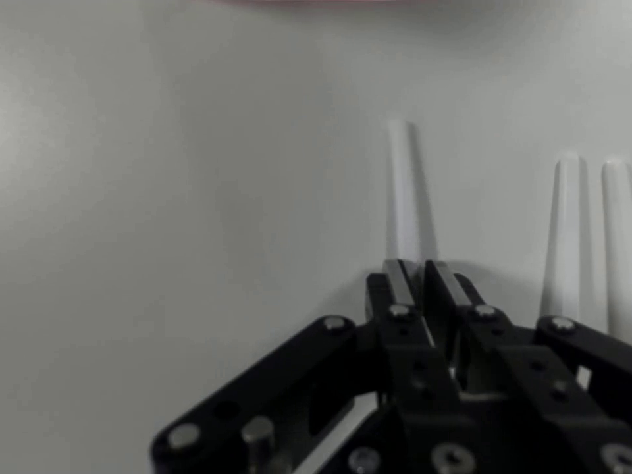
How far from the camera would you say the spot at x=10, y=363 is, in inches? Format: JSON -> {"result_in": 7.7}
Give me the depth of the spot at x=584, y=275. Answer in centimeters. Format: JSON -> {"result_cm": 16.3}
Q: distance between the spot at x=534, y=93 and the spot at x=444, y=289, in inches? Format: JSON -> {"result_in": 3.2}
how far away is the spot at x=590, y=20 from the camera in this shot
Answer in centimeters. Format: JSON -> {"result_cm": 15.5}
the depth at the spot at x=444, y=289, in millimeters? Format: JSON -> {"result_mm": 138}
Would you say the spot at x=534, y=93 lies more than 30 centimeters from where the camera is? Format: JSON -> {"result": false}
